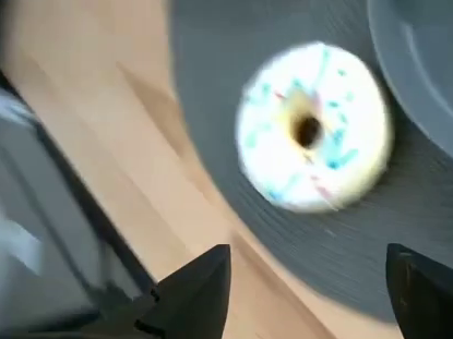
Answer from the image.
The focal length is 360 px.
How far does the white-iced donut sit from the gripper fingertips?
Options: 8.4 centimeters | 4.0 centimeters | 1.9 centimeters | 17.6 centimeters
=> 8.4 centimeters
